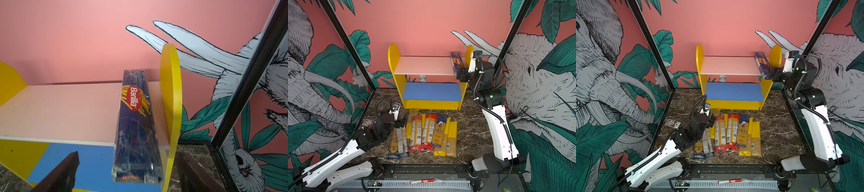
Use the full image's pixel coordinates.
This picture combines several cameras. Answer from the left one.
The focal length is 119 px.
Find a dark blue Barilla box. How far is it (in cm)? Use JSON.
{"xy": [134, 119], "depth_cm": 20.7}
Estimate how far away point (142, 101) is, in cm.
24.4
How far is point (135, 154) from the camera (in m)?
0.166
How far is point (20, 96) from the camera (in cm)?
39.4
